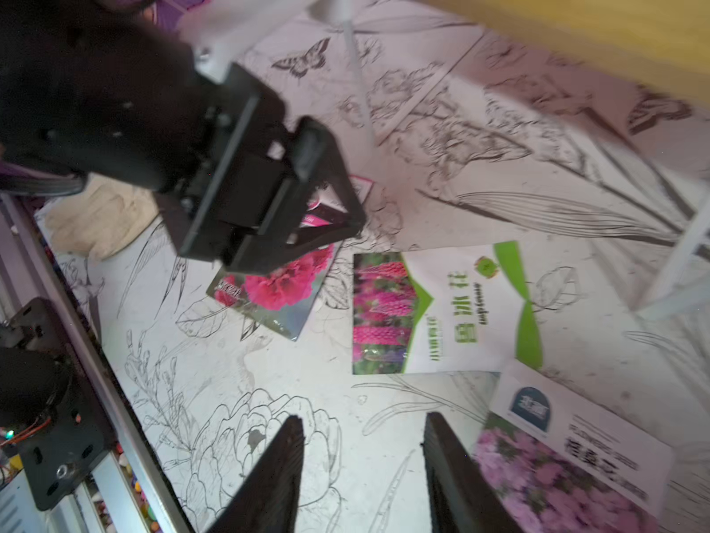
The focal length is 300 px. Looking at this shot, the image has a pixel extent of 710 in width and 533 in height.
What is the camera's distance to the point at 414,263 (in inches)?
11.03

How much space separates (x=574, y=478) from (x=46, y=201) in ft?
2.119

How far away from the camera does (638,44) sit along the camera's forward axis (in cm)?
12.1

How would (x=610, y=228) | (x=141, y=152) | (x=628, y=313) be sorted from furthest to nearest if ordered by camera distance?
(x=610, y=228) → (x=628, y=313) → (x=141, y=152)

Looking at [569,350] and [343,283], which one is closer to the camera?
[569,350]

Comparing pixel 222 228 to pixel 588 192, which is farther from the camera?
pixel 588 192

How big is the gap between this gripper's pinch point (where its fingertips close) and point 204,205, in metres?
0.096

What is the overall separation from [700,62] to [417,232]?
201 millimetres

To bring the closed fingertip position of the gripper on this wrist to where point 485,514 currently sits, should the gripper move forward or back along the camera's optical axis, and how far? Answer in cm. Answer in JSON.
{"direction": "back", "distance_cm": 3.7}

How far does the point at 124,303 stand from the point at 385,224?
11.61 inches

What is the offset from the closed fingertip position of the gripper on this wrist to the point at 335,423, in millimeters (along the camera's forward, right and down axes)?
(150, -19, 70)

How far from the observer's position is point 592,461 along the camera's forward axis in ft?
0.659

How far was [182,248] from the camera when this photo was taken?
0.396 feet

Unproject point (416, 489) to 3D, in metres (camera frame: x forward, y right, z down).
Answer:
(0.219, 0.045, 0.151)

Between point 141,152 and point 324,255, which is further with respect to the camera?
point 324,255

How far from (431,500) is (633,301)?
0.246 m

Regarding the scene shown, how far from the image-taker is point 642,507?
0.189 meters

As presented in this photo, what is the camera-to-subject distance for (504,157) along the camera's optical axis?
30.3 centimetres

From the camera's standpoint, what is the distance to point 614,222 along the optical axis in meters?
0.256

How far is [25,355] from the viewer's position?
0.291 m

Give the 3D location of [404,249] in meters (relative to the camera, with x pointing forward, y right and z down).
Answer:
(0.290, 0.049, -0.016)

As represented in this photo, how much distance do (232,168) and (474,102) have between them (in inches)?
12.65

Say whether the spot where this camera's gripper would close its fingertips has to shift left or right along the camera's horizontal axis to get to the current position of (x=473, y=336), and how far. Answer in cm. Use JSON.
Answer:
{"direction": "right", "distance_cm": 9.4}

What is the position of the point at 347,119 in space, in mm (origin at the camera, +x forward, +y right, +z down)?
(367, -9, -169)

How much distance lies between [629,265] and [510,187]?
114 mm

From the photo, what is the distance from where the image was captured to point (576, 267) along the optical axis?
249 millimetres

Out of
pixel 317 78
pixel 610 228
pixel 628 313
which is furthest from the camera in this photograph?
pixel 317 78
